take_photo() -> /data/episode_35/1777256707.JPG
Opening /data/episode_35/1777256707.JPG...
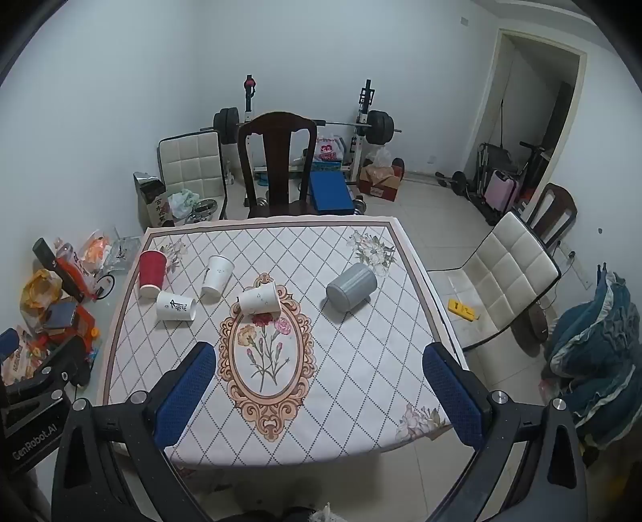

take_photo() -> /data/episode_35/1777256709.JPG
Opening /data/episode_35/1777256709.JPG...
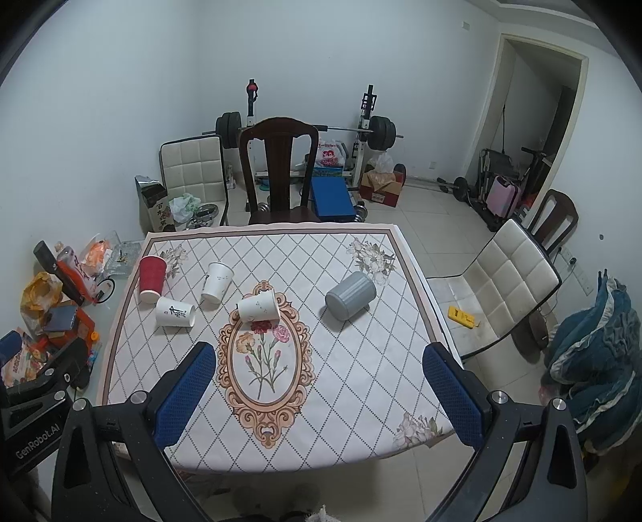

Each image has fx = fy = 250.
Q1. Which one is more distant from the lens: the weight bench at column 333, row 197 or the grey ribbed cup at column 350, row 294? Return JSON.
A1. {"estimate": "weight bench"}

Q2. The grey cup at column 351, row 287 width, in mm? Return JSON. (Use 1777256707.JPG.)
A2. {"estimate_mm": 79}

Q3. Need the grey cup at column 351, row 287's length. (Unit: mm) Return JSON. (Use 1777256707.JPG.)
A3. {"estimate_mm": 123}

